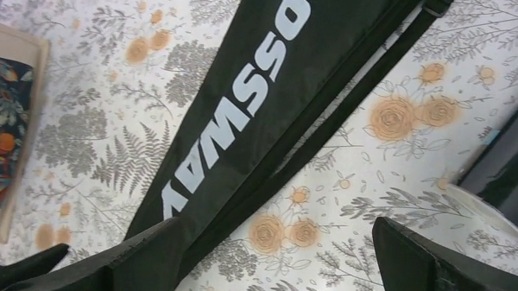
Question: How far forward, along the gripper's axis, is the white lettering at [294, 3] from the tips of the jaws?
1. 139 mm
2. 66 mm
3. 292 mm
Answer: 3

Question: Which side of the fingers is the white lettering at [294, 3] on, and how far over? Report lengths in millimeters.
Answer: 19 mm right.

